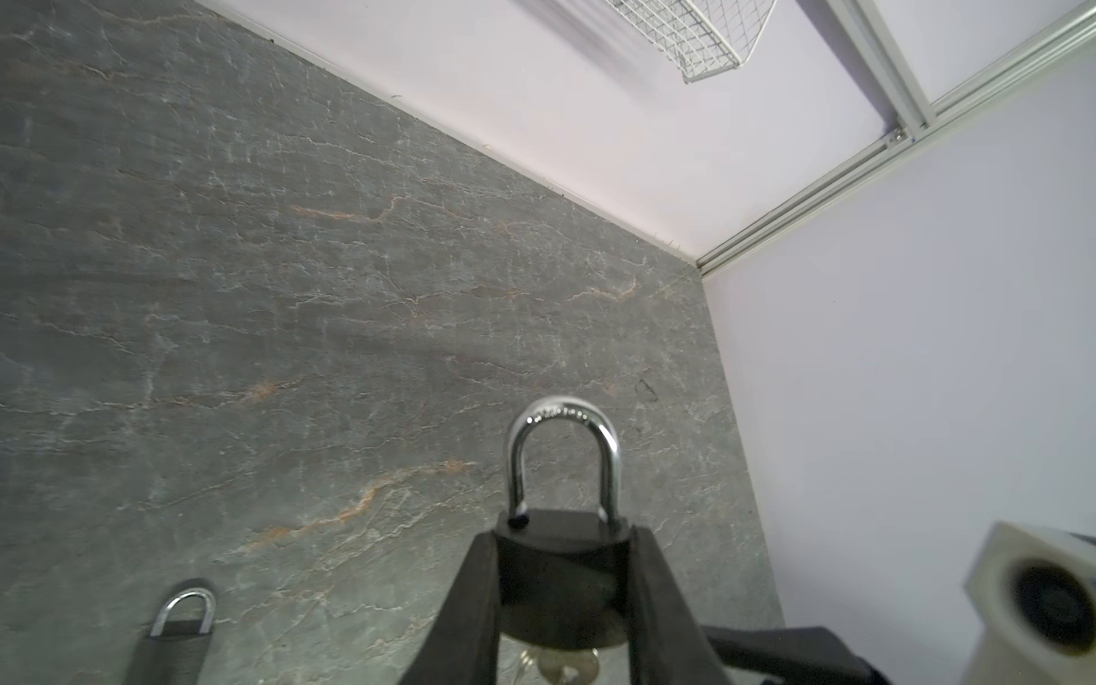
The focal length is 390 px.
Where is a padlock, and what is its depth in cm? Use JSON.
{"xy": [561, 550], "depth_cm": 8.6}
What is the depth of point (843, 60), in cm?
51.7
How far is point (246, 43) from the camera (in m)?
0.402
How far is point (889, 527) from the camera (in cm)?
53.4
